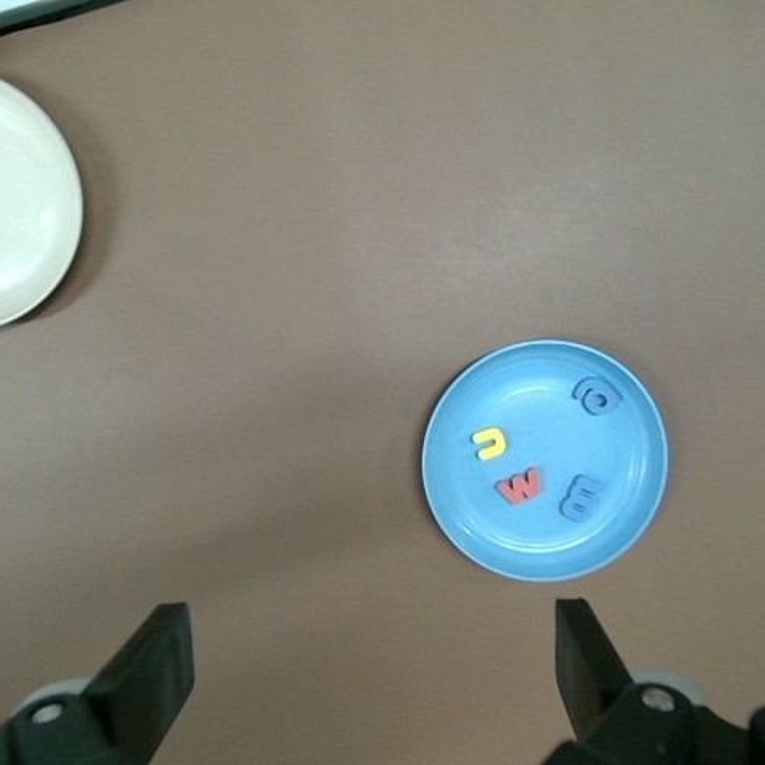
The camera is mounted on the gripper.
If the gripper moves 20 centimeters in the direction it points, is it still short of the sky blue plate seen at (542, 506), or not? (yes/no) yes
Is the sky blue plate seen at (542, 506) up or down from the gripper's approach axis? down
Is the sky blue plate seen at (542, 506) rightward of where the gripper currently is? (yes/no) yes
